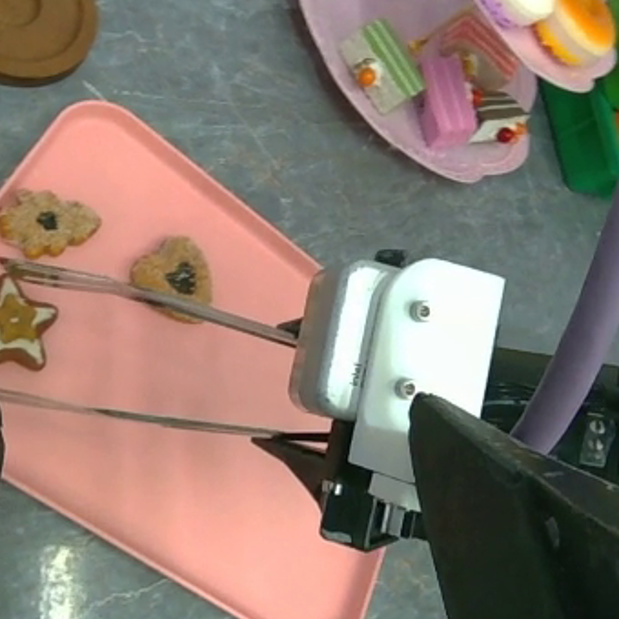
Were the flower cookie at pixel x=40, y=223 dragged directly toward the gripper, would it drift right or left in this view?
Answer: Right.
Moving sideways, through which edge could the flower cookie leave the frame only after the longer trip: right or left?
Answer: Right.
